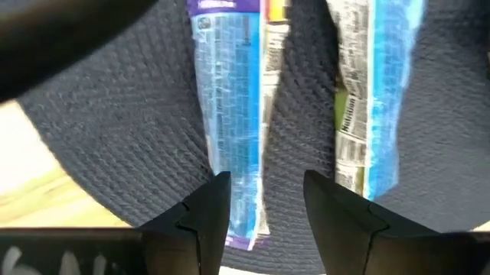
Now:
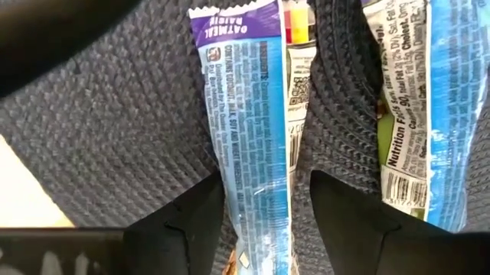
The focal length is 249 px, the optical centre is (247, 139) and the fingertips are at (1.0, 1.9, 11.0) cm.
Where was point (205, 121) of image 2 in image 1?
[193, 83]
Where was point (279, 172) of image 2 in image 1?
[253, 125]
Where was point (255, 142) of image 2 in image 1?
[235, 98]
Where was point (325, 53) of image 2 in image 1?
[295, 33]
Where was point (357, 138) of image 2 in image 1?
[319, 108]
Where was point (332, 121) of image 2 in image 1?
[300, 92]
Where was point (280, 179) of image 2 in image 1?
[254, 131]
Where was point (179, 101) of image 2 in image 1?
[172, 64]
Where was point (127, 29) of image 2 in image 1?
out of view
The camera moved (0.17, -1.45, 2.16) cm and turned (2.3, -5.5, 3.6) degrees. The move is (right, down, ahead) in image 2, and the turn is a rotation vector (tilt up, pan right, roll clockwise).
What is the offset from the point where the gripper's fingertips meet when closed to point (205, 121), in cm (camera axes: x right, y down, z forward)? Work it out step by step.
Match in image 1: (193, 83)
Lens distortion: small
Corrected for the turn = (193, 83) rotated by (-2.3, 5.5, -3.6) degrees = (215, 97)
Shift in y = 97 − 121 = -24 px
Pixels from centre = 97 − 139 = -42 px
Depth = (focal length × move down − pixels from centre × move ahead) ÷ shift = (249 × (-1.45) − (-42) × 2.16) ÷ (-24) = (-361.05 − (-90.72)) ÷ (-24) = -270.33 ÷ (-24) = 11.3 cm
Right of the camera = (x − centre x) × depth ÷ focal length = (205 − 247) × 11.3 ÷ 249 = -1.9 cm
Down from the camera = (y − centre y) × depth ÷ focal length = (121 − 139) × 11.3 ÷ 249 = -0.8 cm
From the fingertips = (right, down, depth) − fingertips = (-1.9, -0.8, 11.3) − (1.0, 1.9, 11.0) = (-2.9, -2.7, 0.3) cm
Between the fingers? no
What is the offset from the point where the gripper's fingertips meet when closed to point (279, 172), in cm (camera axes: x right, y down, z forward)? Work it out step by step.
Match in image 1: (253, 125)
Lens distortion: small
Corrected for the turn = (253, 125) rotated by (-2.3, 5.5, -3.6) degrees = (276, 134)
Shift in y = 134 − 172 = -38 px
Pixels from centre = 134 − 139 = -5 px
Depth = (focal length × move down − pixels from centre × move ahead) ÷ shift = (249 × (-1.45) − (-5) × 2.16) ÷ (-38) = (-361.05 − (-10.8)) ÷ (-38) = -350.25 ÷ (-38) = 9.2 cm
Right of the camera = (x − centre x) × depth ÷ focal length = (279 − 247) × 9.2 ÷ 249 = 1.2 cm
Down from the camera = (y − centre y) × depth ÷ focal length = (172 − 139) × 9.2 ÷ 249 = 1.2 cm
From the fingertips = (right, down, depth) − fingertips = (1.2, 1.2, 9.2) − (1.0, 1.9, 11.0) = (0.2, -0.7, -1.8) cm
Between the fingers? maybe
